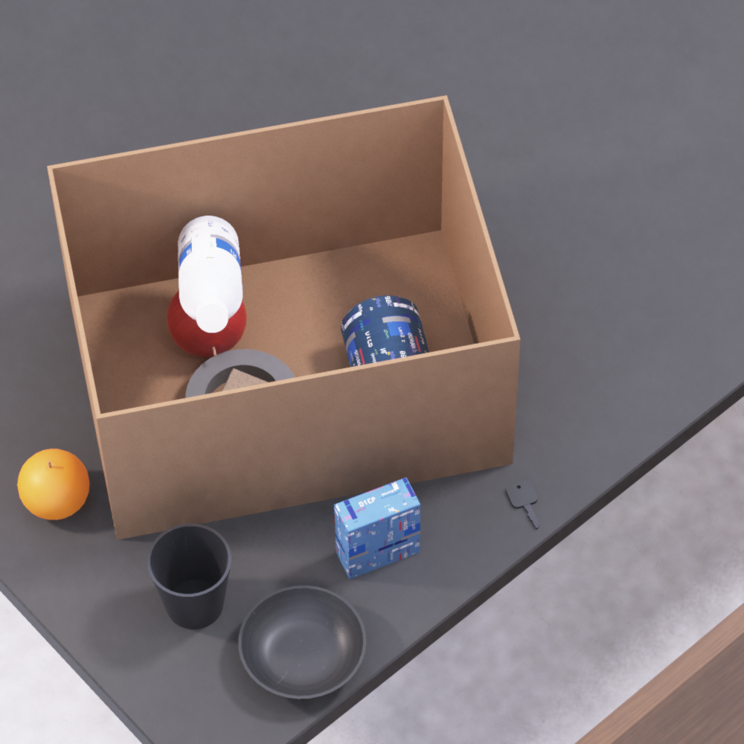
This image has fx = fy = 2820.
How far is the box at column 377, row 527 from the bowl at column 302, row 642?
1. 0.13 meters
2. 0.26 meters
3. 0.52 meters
1
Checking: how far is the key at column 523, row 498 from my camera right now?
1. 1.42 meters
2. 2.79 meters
2
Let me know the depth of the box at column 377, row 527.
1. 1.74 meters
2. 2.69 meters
2
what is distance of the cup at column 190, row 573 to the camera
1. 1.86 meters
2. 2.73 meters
2
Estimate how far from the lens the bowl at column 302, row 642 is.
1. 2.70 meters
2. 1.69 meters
1
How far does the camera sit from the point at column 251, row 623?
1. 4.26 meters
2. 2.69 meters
2
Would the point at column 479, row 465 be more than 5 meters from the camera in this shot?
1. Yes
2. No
2
